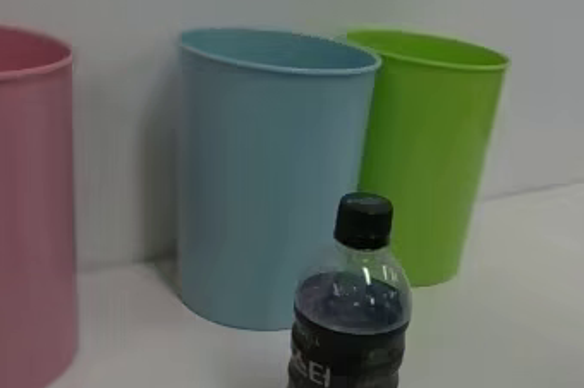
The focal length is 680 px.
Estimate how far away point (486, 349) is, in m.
0.59
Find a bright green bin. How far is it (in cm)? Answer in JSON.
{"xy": [426, 146], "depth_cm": 60.0}
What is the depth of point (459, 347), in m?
0.58
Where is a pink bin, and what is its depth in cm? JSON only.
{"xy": [6, 205], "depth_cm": 39.4}
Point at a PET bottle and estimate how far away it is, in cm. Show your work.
Location: (346, 351)
Opposite edges: (290, 332), (404, 350)
Apparent size = sqrt((404 - 290)^2 + (350 - 332)^2) = 115 px
True size ≈ 6.7 cm
Distance from the camera = focal length * true size / apparent size = 680 * 6.7 / 115 = 39.6 cm
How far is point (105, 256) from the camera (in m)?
0.62
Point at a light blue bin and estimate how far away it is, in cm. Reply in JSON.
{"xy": [273, 174], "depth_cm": 50.3}
